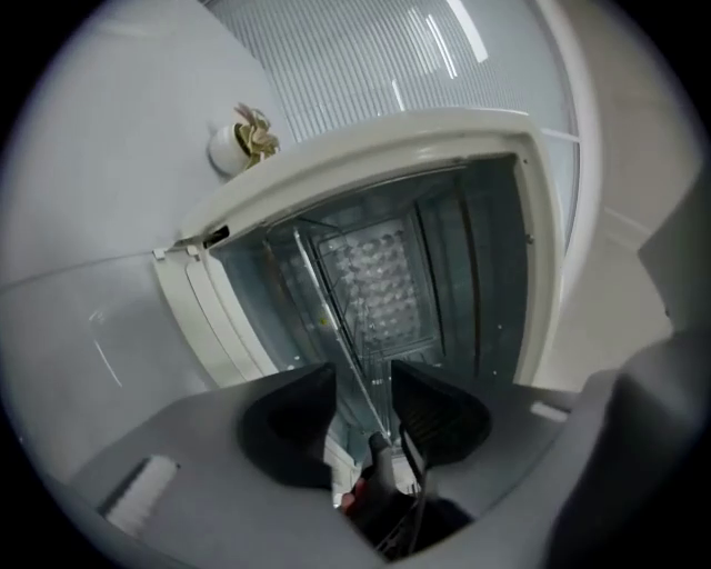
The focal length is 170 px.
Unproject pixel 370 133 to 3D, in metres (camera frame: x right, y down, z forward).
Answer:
(0.005, -0.069, 0.063)

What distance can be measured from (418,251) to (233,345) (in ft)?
0.978

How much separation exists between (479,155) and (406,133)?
46mm

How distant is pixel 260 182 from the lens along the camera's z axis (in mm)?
71

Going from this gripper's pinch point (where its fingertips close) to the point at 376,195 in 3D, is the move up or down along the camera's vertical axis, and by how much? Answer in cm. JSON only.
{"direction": "up", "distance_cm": 11.9}

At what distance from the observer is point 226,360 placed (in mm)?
84

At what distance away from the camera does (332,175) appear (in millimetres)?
74

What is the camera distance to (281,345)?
0.516 feet

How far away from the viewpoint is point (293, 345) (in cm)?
18.0

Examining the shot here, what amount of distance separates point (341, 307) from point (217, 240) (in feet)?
0.886

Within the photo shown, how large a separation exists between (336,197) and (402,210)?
0.228 metres

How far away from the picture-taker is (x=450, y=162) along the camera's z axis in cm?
7.6

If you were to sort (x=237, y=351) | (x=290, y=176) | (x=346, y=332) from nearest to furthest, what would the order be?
(x=290, y=176), (x=237, y=351), (x=346, y=332)

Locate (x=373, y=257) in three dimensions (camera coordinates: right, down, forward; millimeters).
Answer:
(29, -48, 323)

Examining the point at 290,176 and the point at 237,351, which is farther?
the point at 237,351

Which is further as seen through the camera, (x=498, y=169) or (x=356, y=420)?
(x=356, y=420)

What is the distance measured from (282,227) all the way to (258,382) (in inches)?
4.20

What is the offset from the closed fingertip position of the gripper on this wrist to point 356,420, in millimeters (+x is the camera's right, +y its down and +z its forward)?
(-12, 176, 119)

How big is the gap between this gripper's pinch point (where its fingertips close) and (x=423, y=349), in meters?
0.298

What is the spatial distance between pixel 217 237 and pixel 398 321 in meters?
0.349

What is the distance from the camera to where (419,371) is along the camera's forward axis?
0.236 ft

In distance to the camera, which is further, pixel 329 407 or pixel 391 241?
pixel 391 241

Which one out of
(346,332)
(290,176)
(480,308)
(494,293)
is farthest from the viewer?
(346,332)

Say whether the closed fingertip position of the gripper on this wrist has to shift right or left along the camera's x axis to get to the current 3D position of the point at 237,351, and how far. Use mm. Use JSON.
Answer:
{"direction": "left", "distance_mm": 90}

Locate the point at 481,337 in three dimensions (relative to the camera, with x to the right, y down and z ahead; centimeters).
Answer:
(14.1, 6.4, 16.2)

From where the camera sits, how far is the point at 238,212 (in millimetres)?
77

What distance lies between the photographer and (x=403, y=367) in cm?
8.1
